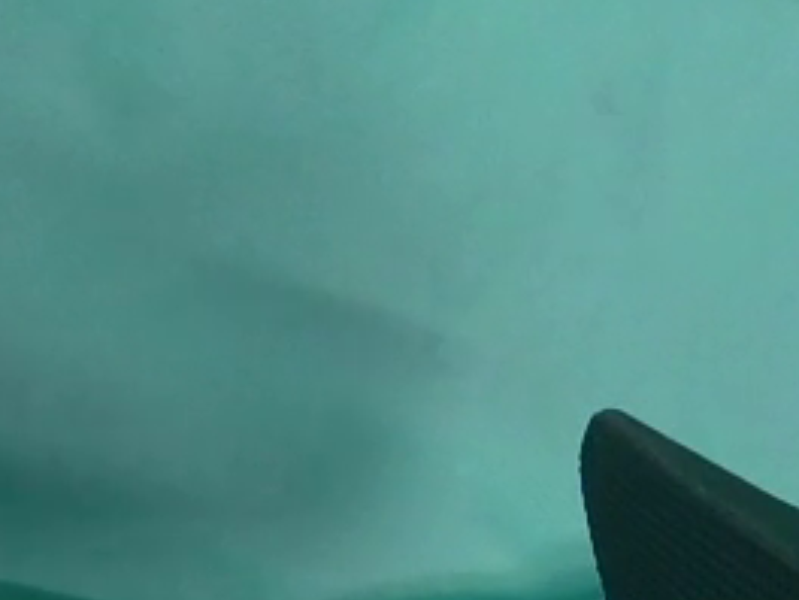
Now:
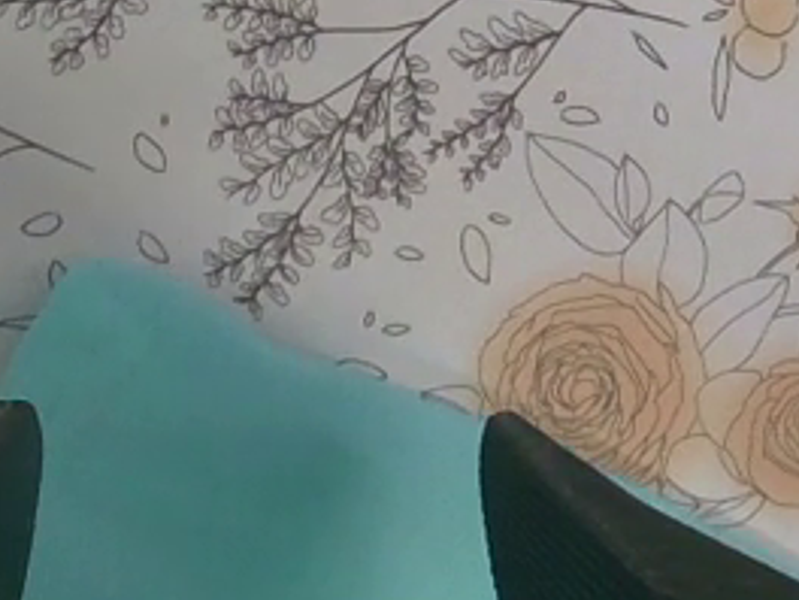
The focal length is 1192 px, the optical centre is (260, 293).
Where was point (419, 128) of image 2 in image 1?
out of view
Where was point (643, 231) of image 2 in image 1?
out of view
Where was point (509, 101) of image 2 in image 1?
out of view
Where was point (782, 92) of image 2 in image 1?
out of view
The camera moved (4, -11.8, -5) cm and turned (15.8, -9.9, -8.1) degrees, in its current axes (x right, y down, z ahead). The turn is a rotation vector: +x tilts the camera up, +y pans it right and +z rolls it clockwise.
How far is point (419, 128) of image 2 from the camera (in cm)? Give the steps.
In image 1: out of view, so can't triangulate
Depth ≈ 19.5 cm
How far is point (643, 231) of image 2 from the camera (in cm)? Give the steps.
In image 1: out of view, so can't triangulate
Depth ≈ 20.1 cm
